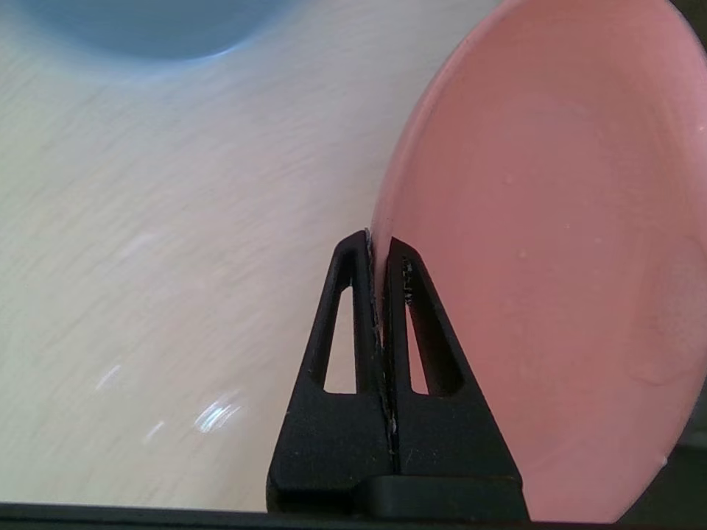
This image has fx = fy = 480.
What's the camera's distance to the plate at pixel (x=558, y=258) (millimeters)? Roughly is fine.
197 millimetres.
Which one is more in the foreground, the spot at (x=152, y=361) or the spot at (x=571, y=444)?
The spot at (x=571, y=444).
Is the spot at (x=229, y=490) further away from the camera than the spot at (x=0, y=187)?
Yes.
At what distance from the camera does the spot at (x=12, y=152) appear (millimeters)? Roughly is fine.
248 millimetres.
checking depth order, the spot at (x=524, y=422) or the spot at (x=224, y=65) nearer the camera?
The spot at (x=524, y=422).
